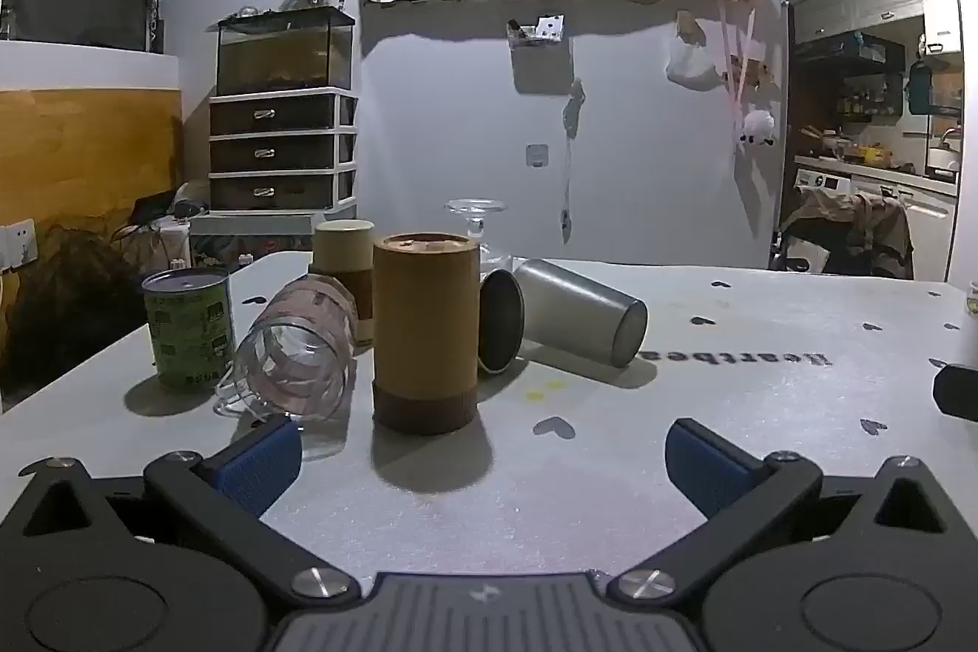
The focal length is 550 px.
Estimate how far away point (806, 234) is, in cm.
128.9
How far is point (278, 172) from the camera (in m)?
1.17
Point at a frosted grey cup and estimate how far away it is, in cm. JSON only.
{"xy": [581, 311], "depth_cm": 44.0}
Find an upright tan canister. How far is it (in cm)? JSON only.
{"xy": [424, 331], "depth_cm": 32.8}
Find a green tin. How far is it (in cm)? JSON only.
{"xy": [187, 328], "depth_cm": 36.2}
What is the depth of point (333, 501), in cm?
27.3
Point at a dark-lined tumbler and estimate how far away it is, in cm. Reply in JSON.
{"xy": [501, 320], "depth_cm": 44.6}
